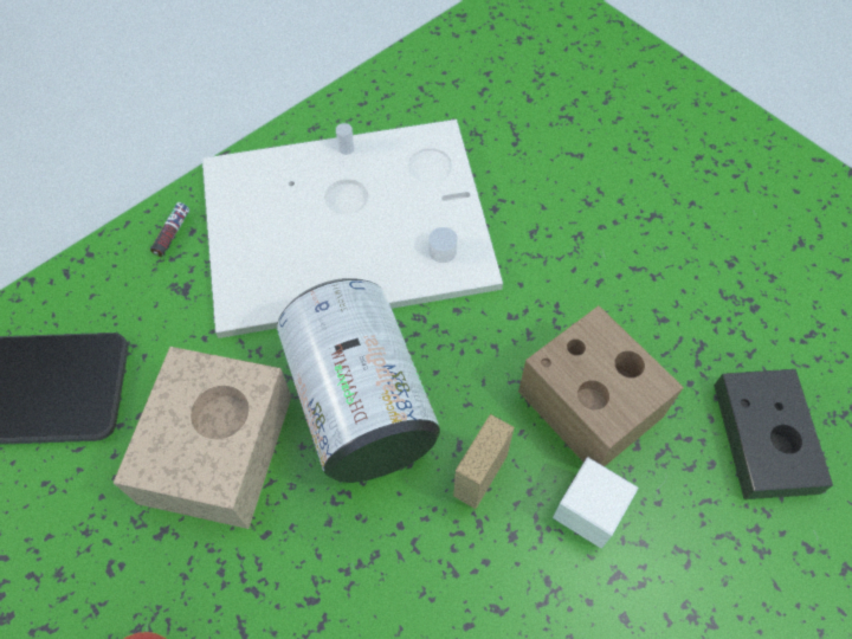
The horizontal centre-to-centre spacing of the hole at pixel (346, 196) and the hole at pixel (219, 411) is 20.1cm.
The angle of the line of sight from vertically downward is 29°.
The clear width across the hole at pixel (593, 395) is 2.0cm.
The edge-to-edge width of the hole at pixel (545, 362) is 0.7cm.
